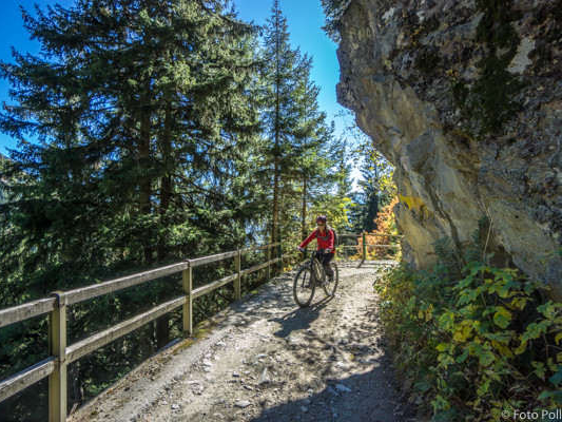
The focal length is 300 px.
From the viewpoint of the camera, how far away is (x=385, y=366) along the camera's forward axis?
13.5 feet

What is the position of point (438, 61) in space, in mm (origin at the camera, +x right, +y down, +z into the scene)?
(1823, -1736, 3606)

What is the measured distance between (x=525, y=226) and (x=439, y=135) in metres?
1.41

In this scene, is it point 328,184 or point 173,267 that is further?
point 328,184

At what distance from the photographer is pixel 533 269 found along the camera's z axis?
2657mm

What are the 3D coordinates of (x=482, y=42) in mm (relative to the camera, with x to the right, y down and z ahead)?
(2062, -1726, 3196)

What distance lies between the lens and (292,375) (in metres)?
3.86

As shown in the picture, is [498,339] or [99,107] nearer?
[498,339]

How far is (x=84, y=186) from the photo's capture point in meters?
8.29

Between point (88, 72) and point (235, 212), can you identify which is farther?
point (235, 212)

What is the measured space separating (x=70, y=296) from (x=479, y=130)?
13.9 feet

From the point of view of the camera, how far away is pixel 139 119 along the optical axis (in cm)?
829

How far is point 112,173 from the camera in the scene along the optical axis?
8.09 meters

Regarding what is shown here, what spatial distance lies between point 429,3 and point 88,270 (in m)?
9.06

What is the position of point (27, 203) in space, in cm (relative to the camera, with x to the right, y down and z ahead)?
(-637, -20, 744)

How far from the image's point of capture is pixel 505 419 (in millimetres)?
2202

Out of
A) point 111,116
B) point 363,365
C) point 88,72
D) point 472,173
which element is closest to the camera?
point 472,173

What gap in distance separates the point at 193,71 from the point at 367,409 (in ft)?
31.0

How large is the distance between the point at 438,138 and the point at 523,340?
2341 millimetres

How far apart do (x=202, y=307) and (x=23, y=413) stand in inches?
203

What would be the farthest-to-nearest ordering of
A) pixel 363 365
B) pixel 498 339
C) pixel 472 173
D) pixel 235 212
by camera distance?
pixel 235 212, pixel 363 365, pixel 472 173, pixel 498 339

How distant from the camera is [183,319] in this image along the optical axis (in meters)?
5.00

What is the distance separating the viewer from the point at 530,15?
2.81m
